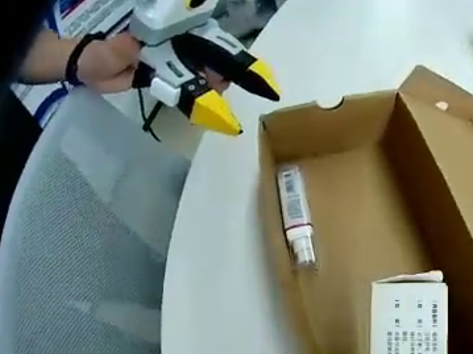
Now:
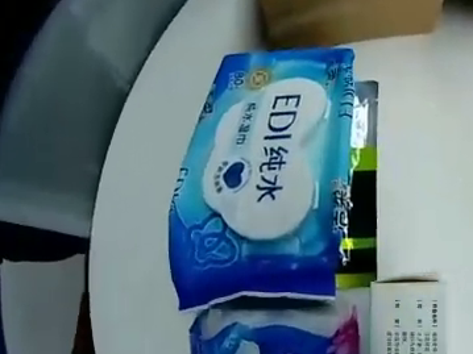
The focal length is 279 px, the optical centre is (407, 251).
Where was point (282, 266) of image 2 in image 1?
out of view
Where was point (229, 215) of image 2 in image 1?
out of view
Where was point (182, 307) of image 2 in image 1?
out of view
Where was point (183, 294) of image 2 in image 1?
out of view
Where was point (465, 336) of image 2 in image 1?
out of view
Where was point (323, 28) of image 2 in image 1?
out of view
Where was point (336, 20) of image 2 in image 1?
out of view
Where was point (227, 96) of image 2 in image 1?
out of view
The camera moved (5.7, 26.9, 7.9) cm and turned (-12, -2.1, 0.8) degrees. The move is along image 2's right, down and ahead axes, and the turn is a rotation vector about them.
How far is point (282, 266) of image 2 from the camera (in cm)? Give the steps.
In image 1: out of view, so can't triangulate
Estimated depth ≈ 12.4 cm
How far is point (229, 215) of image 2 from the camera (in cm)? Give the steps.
In image 1: out of view, so can't triangulate
Estimated depth ≈ 12.6 cm
